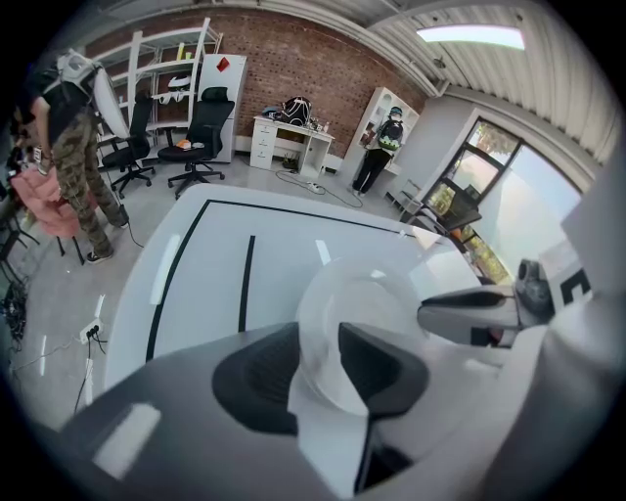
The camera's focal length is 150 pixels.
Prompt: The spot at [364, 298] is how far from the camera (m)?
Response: Approx. 0.14 m.

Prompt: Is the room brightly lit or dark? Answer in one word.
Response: Bright

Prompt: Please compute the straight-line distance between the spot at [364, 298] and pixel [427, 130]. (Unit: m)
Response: Approx. 3.76 m.

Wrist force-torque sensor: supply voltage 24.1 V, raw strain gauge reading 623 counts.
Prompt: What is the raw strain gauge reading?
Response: The raw strain gauge reading is 623 counts.

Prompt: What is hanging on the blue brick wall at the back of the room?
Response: The brick wall is reddish-brown, not blue.

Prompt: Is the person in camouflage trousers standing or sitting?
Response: The person in camouflage trousers is standing.

